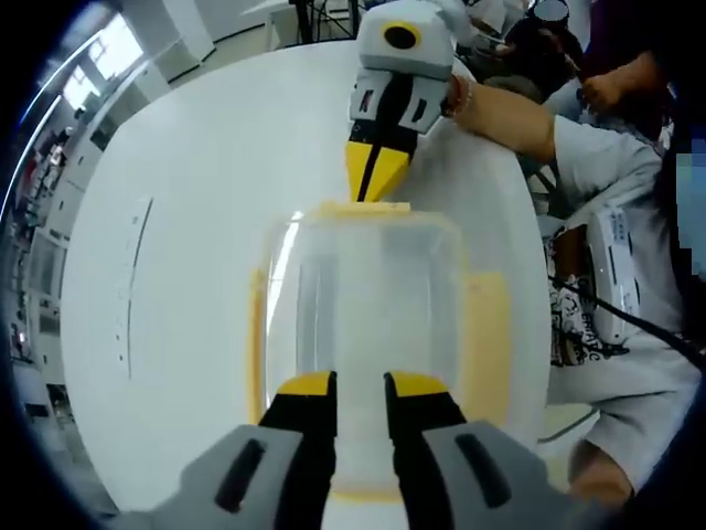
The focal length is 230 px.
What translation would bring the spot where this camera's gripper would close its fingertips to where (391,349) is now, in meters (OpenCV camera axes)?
(0.032, 0.026, 0.075)

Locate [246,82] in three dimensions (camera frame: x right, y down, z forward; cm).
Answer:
(-23.4, -37.8, 33.2)

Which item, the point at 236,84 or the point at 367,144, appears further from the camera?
the point at 236,84

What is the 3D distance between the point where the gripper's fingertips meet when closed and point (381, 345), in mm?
82

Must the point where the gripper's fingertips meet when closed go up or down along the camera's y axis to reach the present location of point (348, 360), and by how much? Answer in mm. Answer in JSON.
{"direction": "down", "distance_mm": 37}

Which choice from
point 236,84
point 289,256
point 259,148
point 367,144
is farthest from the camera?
point 236,84

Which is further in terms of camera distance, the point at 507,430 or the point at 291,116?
the point at 291,116

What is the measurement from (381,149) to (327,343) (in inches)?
6.69

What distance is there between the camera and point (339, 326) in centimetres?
20.7

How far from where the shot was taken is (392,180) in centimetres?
15.2

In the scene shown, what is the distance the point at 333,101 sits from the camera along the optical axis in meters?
0.288

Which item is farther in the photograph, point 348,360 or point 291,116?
point 291,116

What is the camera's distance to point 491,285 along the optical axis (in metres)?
0.125

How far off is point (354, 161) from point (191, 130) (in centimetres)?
39.2

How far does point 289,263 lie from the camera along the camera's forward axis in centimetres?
22.4

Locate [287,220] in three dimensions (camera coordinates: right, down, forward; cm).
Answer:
(-7.6, -4.6, 23.7)

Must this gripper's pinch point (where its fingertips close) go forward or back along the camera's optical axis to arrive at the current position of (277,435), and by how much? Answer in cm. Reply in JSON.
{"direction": "back", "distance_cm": 7.3}

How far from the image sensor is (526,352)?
0.187 metres

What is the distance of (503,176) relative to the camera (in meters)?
0.242

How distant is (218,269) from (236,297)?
0.041m

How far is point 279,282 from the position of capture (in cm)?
22.0

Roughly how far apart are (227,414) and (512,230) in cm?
37.9

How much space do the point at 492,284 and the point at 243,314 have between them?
8.70 inches

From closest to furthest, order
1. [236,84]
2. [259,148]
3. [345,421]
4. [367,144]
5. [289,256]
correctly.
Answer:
[367,144] → [345,421] → [289,256] → [259,148] → [236,84]

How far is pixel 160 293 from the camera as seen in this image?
0.223m

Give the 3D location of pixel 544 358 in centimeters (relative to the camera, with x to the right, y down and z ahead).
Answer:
(20.8, 10.6, 18.3)

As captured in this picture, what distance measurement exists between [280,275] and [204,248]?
0.365 feet
